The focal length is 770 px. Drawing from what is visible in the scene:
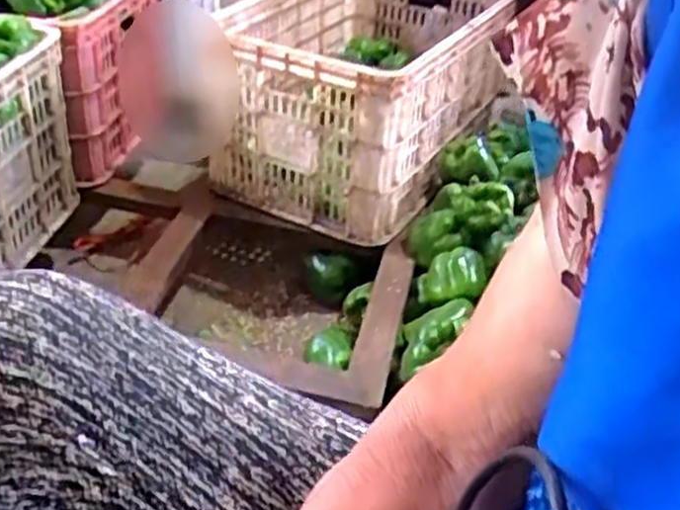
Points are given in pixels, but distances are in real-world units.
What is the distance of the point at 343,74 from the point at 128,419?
2.479ft

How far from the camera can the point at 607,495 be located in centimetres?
24.4

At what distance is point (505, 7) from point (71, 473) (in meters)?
1.173

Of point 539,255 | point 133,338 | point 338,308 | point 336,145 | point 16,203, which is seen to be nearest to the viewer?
point 539,255

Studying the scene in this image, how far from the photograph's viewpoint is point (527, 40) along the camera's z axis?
28.7cm

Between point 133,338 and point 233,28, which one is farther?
point 233,28

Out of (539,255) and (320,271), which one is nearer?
(539,255)

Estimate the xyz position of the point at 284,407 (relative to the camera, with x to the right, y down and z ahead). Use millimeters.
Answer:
(-29, 80, 403)

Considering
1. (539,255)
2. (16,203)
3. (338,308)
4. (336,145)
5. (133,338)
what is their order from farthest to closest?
(338,308) → (336,145) → (16,203) → (133,338) → (539,255)

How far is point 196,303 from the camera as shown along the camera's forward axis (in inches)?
48.19

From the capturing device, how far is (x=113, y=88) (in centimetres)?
123.9

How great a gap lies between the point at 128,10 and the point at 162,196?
1.088ft

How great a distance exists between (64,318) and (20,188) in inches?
28.21

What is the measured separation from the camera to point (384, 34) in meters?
1.524

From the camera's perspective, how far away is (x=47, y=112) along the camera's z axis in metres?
1.049

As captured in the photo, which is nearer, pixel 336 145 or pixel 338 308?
pixel 336 145

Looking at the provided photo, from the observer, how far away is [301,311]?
1.211 metres

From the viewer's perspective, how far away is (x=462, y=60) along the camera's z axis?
4.071 feet

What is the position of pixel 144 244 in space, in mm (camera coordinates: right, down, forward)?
(-350, -18, 1358)

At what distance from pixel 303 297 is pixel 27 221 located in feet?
1.446

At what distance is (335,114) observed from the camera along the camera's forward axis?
1089mm

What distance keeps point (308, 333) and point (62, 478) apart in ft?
2.632

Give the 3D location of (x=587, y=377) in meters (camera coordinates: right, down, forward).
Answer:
(0.080, 0.039, 0.255)
